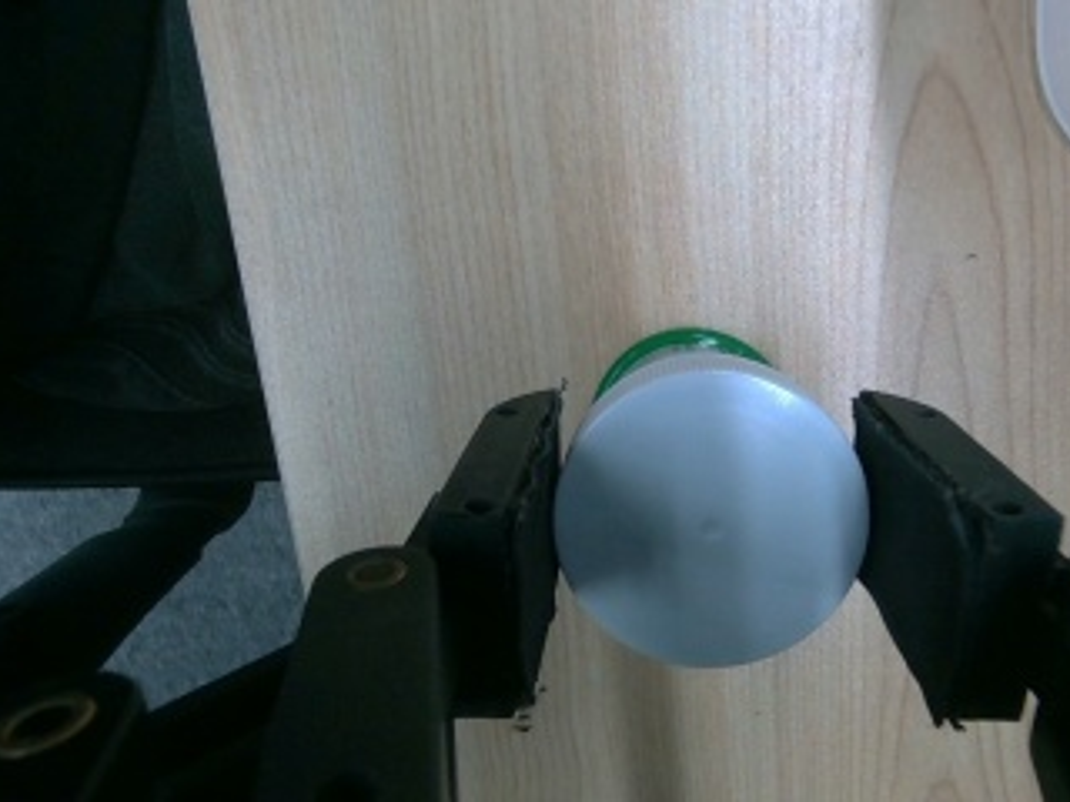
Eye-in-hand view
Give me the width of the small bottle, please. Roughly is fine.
Roughly 4 cm.

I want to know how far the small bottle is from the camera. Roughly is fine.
About 9 cm from the camera.

